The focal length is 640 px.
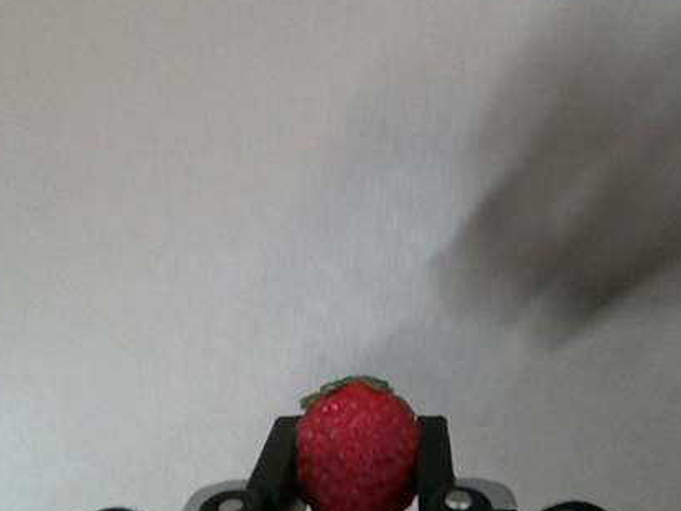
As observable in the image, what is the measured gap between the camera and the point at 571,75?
0.15 meters

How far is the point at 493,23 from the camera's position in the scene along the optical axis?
0.496 ft

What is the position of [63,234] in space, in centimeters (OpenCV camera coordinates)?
(-10.7, -0.8, 25.8)

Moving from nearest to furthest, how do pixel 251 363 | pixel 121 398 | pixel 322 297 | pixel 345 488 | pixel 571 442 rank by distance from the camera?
pixel 345 488, pixel 571 442, pixel 322 297, pixel 251 363, pixel 121 398

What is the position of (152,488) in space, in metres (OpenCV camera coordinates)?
(-0.085, 0.106, 0.305)

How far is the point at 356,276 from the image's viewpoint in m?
0.20

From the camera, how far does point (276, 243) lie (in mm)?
210

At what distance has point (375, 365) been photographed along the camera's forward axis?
8.38 inches

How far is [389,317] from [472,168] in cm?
5.7

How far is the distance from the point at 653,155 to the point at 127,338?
8.21 inches

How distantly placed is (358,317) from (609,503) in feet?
0.32

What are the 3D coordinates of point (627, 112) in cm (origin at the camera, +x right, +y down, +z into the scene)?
(6.9, -3.4, 14.6)

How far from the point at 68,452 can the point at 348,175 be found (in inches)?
8.85

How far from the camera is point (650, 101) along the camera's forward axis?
0.467 ft

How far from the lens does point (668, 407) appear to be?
0.17 metres

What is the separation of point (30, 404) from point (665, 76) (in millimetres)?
309

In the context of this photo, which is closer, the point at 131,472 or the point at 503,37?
the point at 503,37

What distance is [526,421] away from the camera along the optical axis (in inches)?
7.67

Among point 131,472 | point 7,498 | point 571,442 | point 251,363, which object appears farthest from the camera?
point 7,498

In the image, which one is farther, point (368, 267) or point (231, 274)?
point (231, 274)

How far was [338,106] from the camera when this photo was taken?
0.586 feet

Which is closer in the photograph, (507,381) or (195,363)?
(507,381)

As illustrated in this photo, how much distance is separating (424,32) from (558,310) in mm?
84
